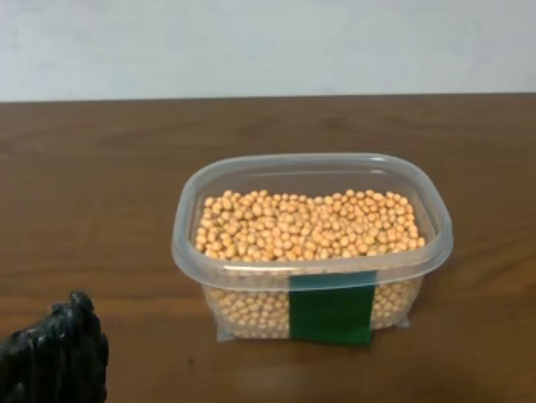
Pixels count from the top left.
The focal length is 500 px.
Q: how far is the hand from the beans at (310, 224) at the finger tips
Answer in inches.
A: 8.5
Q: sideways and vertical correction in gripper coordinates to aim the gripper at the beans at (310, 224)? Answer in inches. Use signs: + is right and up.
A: (-0.8, -3.5)
